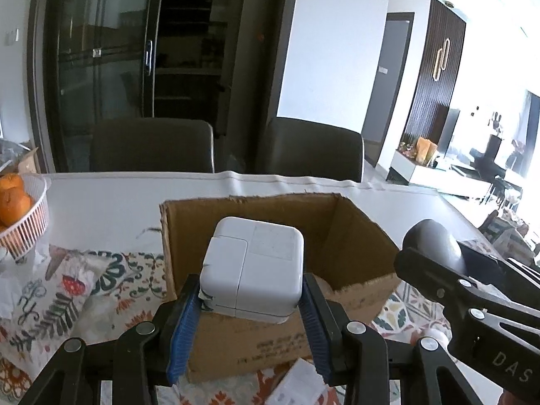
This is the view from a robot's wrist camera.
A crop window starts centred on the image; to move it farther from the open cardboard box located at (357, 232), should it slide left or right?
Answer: left
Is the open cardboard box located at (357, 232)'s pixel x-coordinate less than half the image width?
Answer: no
